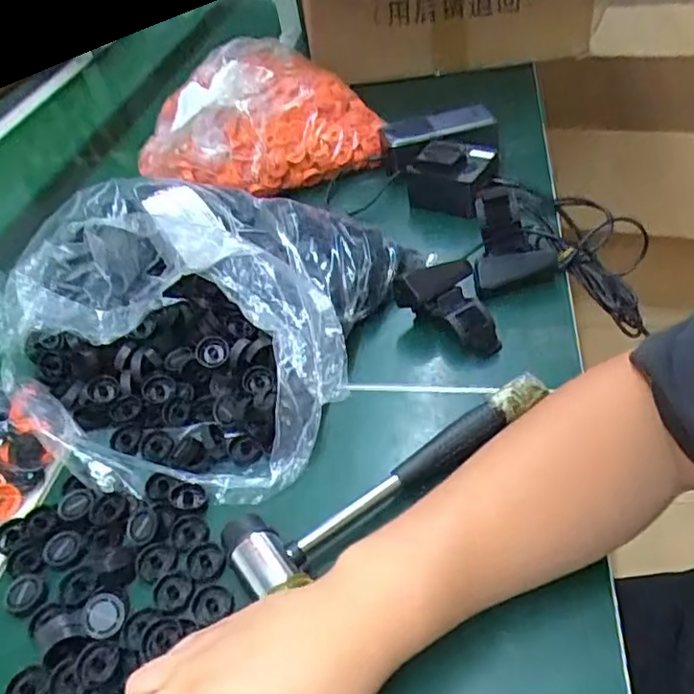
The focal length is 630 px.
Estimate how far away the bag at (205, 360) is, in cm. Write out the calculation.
Edges: (0, 296), (386, 296)
Actual span ≈ 32.1 cm
Span in pixels = 386 - 0 = 386 px
Depth = focal length * actual span / span in pixels = 630 * 32.1 / 386 = 52.4 cm
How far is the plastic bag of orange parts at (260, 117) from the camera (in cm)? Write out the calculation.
Edges: (157, 115), (382, 151)
Actual span ≈ 28.6 cm
Span in pixels = sqrt((382 - 157)^2 + (151 - 115)^2) = 228 px
Depth = focal length * actual span / span in pixels = 630 * 28.6 / 228 = 79.0 cm
